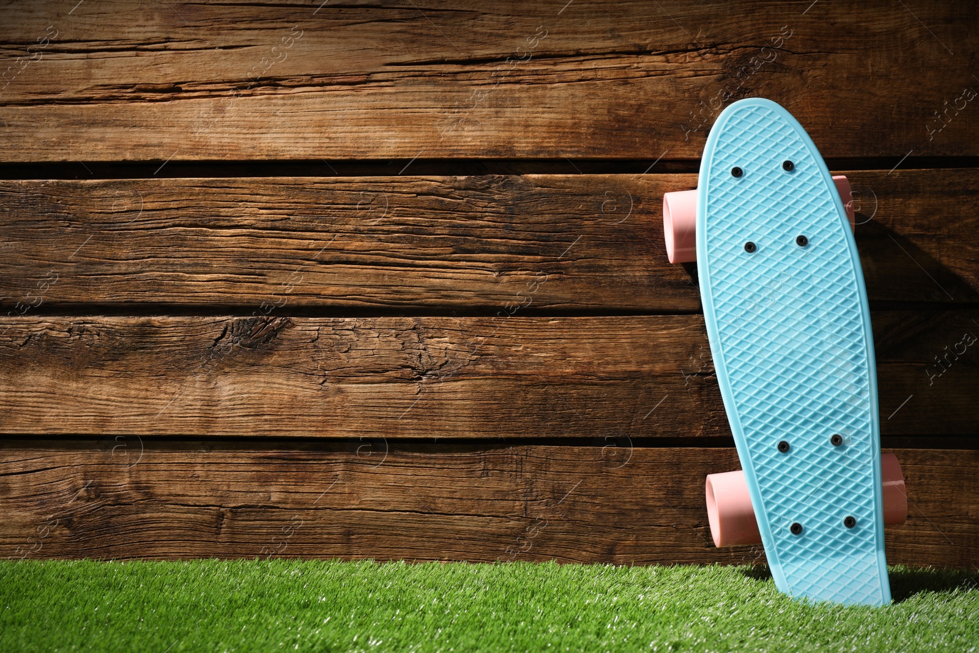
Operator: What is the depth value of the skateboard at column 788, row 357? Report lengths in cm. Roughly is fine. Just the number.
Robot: 76
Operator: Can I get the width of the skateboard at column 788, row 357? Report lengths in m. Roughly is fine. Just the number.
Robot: 0.17
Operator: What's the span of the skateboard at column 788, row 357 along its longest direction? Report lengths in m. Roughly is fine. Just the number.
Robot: 0.55
